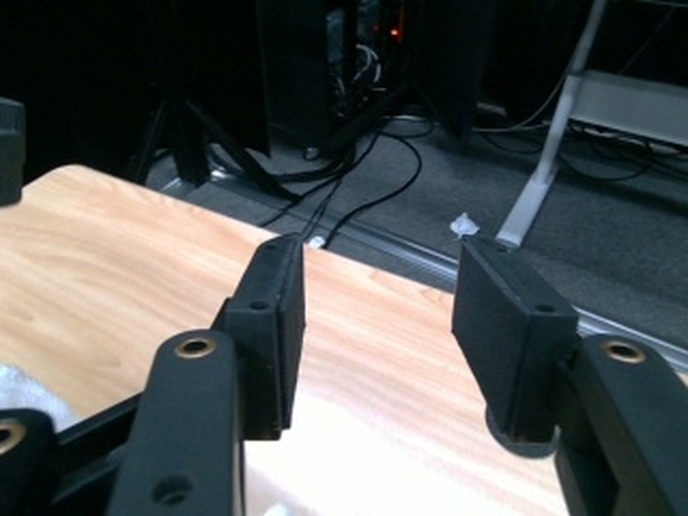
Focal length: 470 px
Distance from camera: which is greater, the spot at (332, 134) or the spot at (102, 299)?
the spot at (332, 134)
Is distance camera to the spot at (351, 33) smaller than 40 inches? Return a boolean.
false
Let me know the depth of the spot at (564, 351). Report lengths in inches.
3 inches
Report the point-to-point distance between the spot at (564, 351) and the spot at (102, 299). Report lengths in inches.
16 inches
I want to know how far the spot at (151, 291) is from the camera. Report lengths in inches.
16 inches
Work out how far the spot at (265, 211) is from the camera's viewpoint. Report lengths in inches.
59 inches
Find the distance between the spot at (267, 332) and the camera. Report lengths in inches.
3 inches
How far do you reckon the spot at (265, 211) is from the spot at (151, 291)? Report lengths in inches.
44 inches
